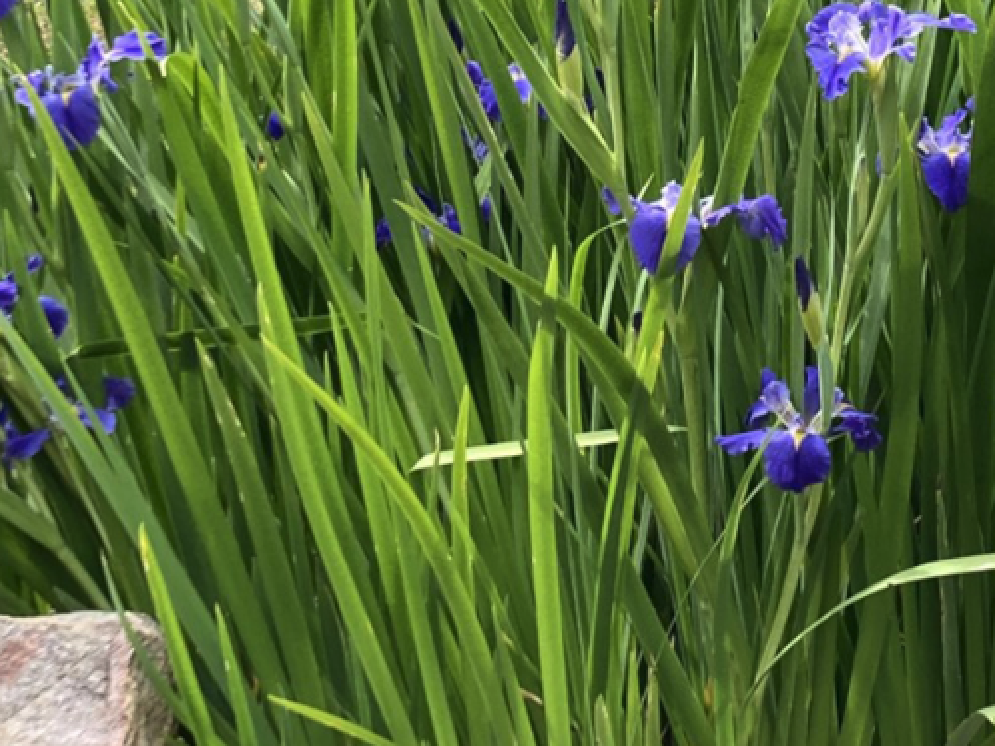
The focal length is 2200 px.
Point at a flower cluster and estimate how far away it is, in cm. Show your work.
Location: (694, 224)
Endpoints: (615, 216), (782, 220)
Apparent size = sqrt((782 - 615)^2 + (220 - 216)^2) = 167 px
Actual size: about 10.0 cm
Distance = focal length * actual size / apparent size = 2200 * 10.0 / 167 = 131.7 cm
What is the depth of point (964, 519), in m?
1.426
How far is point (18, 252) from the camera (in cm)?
156.3
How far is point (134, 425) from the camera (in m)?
1.526
